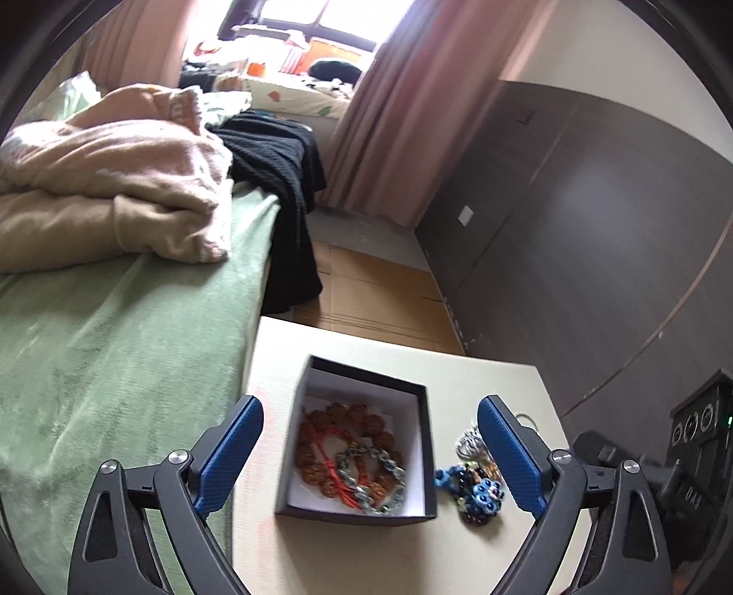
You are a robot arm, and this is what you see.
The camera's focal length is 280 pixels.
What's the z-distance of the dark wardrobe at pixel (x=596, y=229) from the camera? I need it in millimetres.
About 606 millimetres from the camera.

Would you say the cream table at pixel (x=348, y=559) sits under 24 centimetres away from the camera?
yes

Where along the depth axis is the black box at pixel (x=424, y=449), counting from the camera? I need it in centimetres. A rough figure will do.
It's about 20 centimetres away.

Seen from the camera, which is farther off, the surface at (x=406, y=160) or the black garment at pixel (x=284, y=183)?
The surface at (x=406, y=160) is further.

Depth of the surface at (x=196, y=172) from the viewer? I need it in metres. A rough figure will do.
Around 0.31 metres.

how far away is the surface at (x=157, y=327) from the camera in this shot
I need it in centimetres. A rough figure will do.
Its depth is about 22 centimetres.

